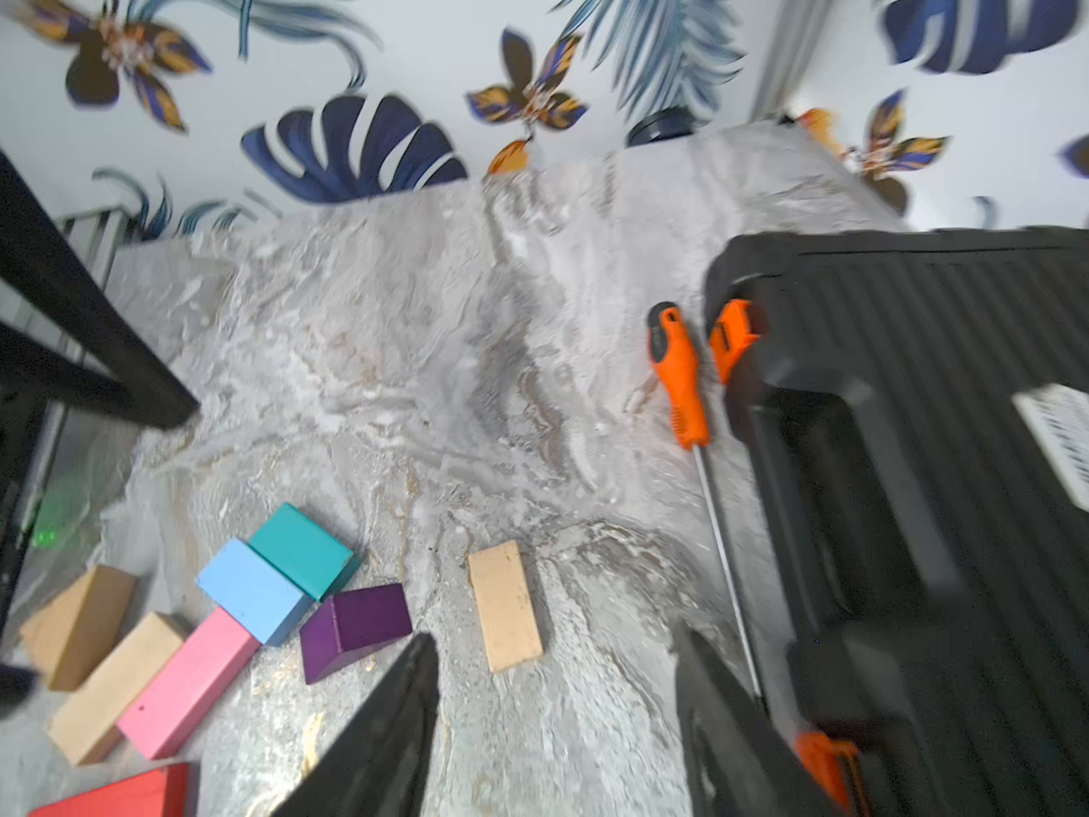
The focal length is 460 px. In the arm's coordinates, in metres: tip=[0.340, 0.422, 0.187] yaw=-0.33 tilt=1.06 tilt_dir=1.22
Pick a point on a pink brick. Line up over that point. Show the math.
Pink brick: at (160, 719)
Where the gripper would land: (549, 704)
Error right in the image ≈ -0.194 m
Error up in the image ≈ -0.010 m
Image right, in the arm's axes = (cos(yaw), sin(yaw)) = (cos(-0.33), sin(-0.33)) = (0.946, -0.324)
Image up, in the arm's axes = (-sin(yaw), cos(yaw)) = (0.324, 0.946)
Move = error right · image right + error up · image up = -0.194 · (0.946, -0.324) + (-0.010) · (0.324, 0.946) = (-0.187, 0.053) m
Target = tip + move = (0.340, 0.422) + (-0.187, 0.053) = (0.153, 0.475) m
Distance to move = √((-0.187)² + 0.053²) = 0.194 m
Lined up before the move (within 0.02 m)? 0.194 ≥ 0.02, so no
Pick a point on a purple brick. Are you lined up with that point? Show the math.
Purple brick: at (360, 619)
Where the gripper would land: (549, 704)
Error right in the image ≈ -0.103 m
Error up in the image ≈ 0.035 m
Image right, in the arm's axes = (cos(yaw), sin(yaw)) = (cos(-0.33), sin(-0.33)) = (0.946, -0.324)
Image up, in the arm's axes = (-sin(yaw), cos(yaw)) = (0.324, 0.946)
Move = error right · image right + error up · image up = -0.103 · (0.946, -0.324) + 0.035 · (0.324, 0.946) = (-0.086, 0.066) m
Target = tip + move = (0.340, 0.422) + (-0.086, 0.066) = (0.254, 0.488) m
Distance to move = √((-0.086)² + 0.066²) = 0.108 m
Lined up (within 0.02 m)? 0.108 ≥ 0.02, so no
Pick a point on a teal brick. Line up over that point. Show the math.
Teal brick: at (292, 542)
Where the gripper would land: (549, 704)
Error right in the image ≈ -0.155 m
Error up in the image ≈ 0.074 m
Image right, in the arm's axes = (cos(yaw), sin(yaw)) = (cos(-0.33), sin(-0.33)) = (0.946, -0.324)
Image up, in the arm's axes = (-sin(yaw), cos(yaw)) = (0.324, 0.946)
Move = error right · image right + error up · image up = -0.155 · (0.946, -0.324) + 0.074 · (0.324, 0.946) = (-0.123, 0.120) m
Target = tip + move = (0.340, 0.422) + (-0.123, 0.120) = (0.217, 0.542) m
Distance to move = √((-0.123)² + 0.120²) = 0.172 m
Lined up before the move (within 0.02 m)? 0.172 ≥ 0.02, so no
